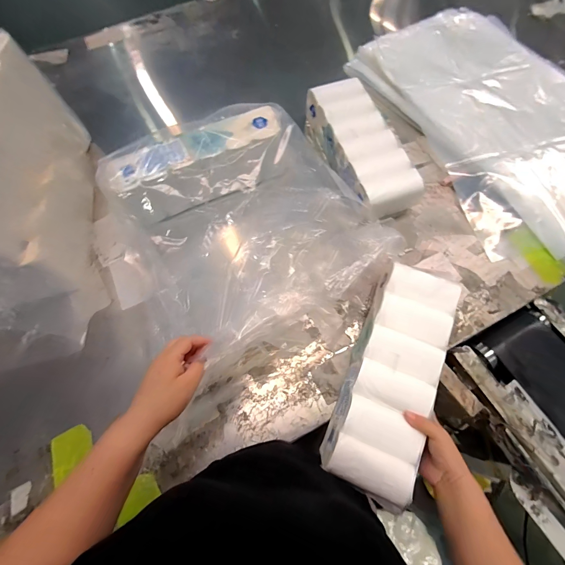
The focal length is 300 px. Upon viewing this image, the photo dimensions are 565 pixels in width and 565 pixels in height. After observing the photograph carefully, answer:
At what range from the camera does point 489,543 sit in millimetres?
358

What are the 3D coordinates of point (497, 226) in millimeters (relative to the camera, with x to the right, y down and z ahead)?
(496, -129, 698)

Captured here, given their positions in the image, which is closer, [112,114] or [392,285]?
[392,285]

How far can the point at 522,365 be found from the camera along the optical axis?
23.23 inches

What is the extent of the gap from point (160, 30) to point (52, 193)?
73.9 cm

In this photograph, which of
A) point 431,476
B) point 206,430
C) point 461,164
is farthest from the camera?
point 461,164

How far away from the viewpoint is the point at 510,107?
0.770m

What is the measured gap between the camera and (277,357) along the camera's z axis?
1.964ft

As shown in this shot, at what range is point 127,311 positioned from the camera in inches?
25.60

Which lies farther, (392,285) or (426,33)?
(426,33)

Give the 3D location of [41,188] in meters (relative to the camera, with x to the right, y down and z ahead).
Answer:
(-0.486, -0.190, 0.610)

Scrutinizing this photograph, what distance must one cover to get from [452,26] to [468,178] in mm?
564

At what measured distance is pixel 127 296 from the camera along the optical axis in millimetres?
658

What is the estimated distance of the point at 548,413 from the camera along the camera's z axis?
55.5 centimetres

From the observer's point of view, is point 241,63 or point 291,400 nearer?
point 291,400

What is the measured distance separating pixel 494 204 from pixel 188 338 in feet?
2.420

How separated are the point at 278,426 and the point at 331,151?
0.629 metres

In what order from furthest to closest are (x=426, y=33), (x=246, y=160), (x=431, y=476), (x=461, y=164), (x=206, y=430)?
(x=426, y=33)
(x=461, y=164)
(x=246, y=160)
(x=206, y=430)
(x=431, y=476)

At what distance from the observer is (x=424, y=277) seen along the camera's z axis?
553mm

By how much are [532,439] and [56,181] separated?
3.455 ft

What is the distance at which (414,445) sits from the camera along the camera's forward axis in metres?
0.467

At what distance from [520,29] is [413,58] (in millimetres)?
441

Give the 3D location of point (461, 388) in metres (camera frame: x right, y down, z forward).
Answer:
(0.336, 0.199, 0.567)
